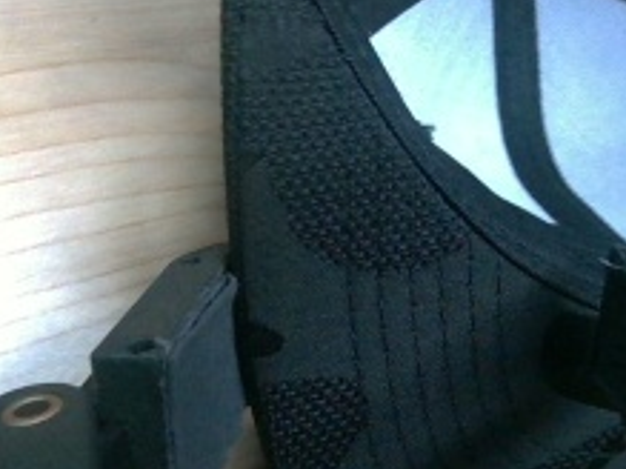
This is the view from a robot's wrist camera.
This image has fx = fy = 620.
(1) For this image, determine the depth of point (18, 30). Round it.
Solution: 17cm
(2) depth from camera for point (430, 390)
Round it.
Solution: 10cm
(3) Checking: how far is point (201, 358) from my camera right now? Round it.
Solution: 8cm
(4) What is the distance between the camera and point (255, 221)? Round it.
Solution: 10cm
(5) Tell me the distance between the camera and point (387, 270). Round it.
Solution: 10cm
(6) Give the depth of point (390, 204) relative to the camera. Round it.
Solution: 9cm
(7) What's the distance to point (144, 253) from the camera position? Round it.
Solution: 14cm
